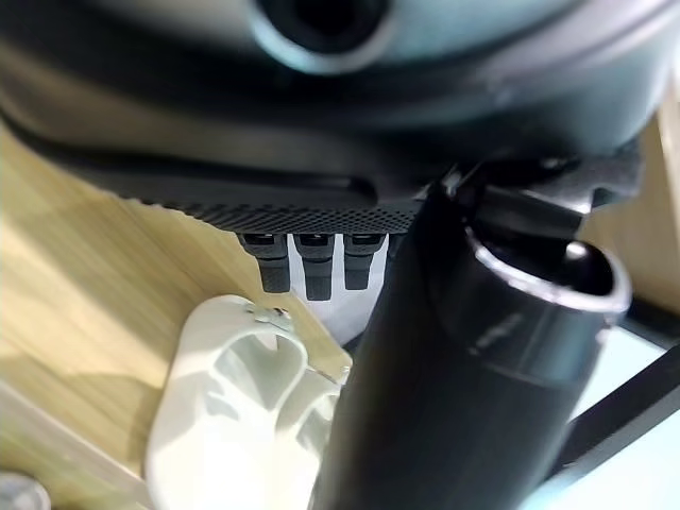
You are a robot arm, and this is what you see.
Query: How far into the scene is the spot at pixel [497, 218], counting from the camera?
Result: 6.2 cm
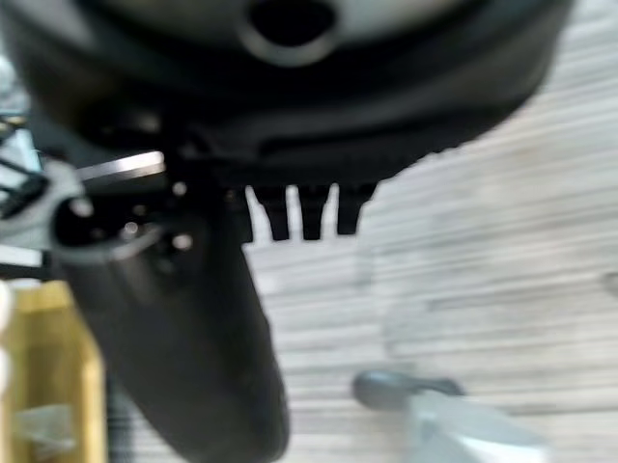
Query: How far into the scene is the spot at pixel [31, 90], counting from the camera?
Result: 4.7 cm
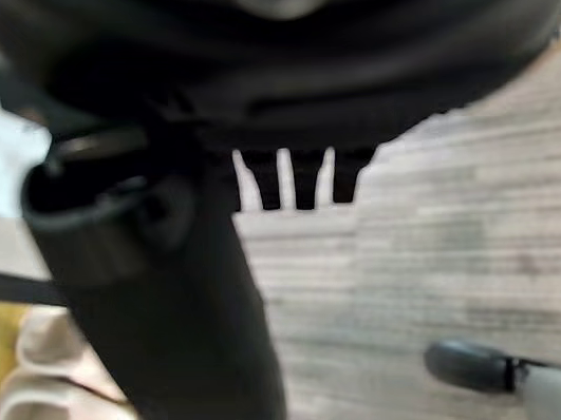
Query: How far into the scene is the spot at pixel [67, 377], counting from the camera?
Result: 41.3 cm
